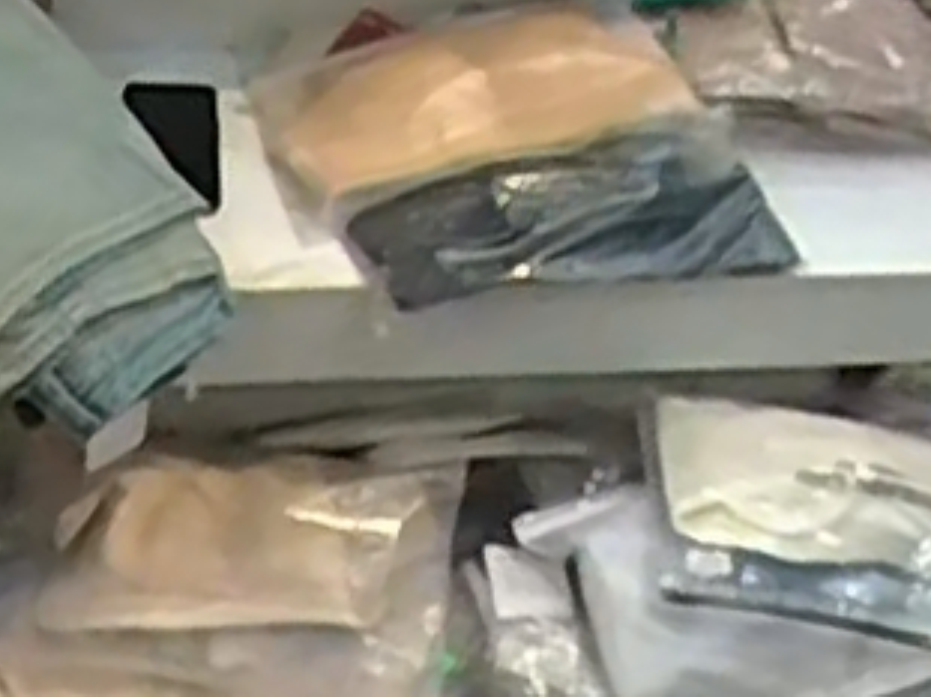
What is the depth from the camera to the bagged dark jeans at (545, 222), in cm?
132.4
